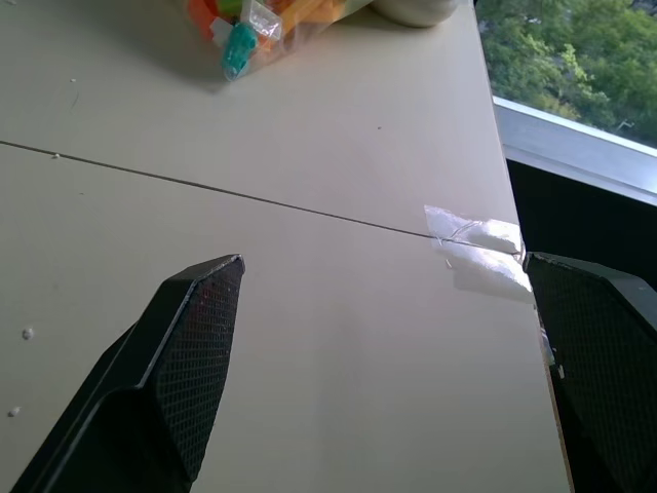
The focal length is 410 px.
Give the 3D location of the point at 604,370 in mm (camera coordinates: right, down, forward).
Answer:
(50, 22, 72)

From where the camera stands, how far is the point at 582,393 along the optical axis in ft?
0.252

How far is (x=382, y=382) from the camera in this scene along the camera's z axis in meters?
0.190

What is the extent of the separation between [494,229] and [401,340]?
0.383ft

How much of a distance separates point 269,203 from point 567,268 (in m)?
0.178

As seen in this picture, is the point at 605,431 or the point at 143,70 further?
the point at 143,70

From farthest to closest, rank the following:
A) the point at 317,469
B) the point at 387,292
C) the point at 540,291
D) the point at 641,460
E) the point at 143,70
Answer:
1. the point at 143,70
2. the point at 387,292
3. the point at 317,469
4. the point at 540,291
5. the point at 641,460

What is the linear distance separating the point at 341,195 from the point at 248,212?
61mm

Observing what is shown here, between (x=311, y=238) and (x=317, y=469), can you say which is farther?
(x=311, y=238)

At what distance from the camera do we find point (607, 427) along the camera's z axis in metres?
0.070

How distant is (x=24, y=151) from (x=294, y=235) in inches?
6.15

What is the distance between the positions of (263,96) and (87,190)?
0.141m

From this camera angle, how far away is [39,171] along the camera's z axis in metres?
0.217

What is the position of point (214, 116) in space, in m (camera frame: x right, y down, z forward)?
(-0.074, -0.087, 0.273)

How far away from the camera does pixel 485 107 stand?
1.183ft

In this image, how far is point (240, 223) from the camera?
0.743ft

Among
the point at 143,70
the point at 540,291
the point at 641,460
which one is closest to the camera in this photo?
the point at 641,460

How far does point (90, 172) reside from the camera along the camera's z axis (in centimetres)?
22.4

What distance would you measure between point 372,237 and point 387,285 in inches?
1.28

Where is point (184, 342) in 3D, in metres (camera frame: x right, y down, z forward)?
(-0.023, 0.016, 0.068)

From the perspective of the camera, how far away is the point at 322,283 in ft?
0.709

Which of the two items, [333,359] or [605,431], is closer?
[605,431]

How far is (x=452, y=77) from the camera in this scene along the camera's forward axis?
378 millimetres
